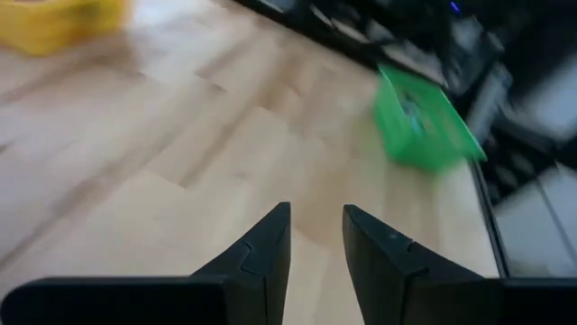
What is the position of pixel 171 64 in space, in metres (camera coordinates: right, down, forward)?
(-0.154, -0.130, 0.374)

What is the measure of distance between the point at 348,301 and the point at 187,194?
0.165m

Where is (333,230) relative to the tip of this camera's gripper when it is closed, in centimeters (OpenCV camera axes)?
(3.1, 4.5, 17.7)

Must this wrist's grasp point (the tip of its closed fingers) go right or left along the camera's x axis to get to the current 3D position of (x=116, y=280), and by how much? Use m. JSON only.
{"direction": "left", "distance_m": 0.032}

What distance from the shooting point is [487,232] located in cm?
38.0

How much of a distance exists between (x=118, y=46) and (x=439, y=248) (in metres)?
0.453

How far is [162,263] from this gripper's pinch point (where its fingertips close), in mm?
152

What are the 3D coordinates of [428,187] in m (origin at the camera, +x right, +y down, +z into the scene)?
(0.189, 0.030, 0.399)

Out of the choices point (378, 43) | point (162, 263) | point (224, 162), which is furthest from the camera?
point (378, 43)

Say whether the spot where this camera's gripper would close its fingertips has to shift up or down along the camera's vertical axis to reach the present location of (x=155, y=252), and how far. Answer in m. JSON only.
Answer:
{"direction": "down", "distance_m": 0.044}

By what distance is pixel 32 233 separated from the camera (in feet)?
0.630

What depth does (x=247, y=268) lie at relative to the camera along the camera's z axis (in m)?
0.061

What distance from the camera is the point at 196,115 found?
327 millimetres

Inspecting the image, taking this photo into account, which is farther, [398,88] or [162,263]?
[398,88]

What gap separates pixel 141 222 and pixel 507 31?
2.048 ft

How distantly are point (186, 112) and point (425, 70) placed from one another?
568mm

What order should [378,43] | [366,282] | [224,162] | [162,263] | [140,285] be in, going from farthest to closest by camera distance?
[378,43] → [224,162] → [162,263] → [366,282] → [140,285]

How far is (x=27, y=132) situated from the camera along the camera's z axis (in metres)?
0.241

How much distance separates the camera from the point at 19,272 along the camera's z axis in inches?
6.93

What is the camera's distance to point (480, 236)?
1.213ft

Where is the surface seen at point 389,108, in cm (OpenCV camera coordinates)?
(14.2, -8.2, 42.2)

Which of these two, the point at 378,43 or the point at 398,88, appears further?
the point at 378,43

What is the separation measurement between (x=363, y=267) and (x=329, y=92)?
41.9 cm

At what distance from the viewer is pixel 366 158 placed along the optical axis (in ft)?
1.270

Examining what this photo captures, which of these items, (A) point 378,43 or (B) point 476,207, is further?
(A) point 378,43

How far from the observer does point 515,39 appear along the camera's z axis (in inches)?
19.25

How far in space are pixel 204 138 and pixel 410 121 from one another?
260 millimetres
